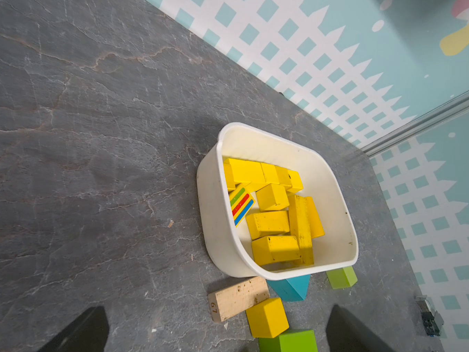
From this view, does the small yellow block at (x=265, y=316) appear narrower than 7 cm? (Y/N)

Y

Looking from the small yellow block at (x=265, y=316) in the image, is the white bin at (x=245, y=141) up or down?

up

